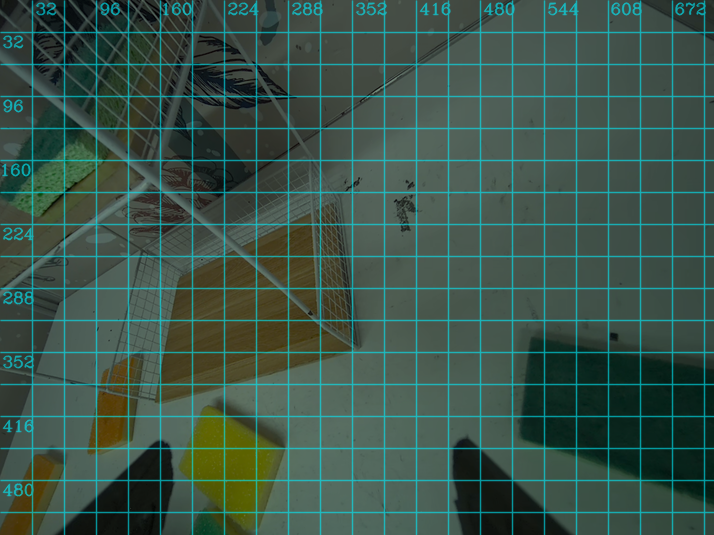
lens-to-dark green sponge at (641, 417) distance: 0.188 m
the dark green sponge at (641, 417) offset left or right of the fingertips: 0.199 m to the right
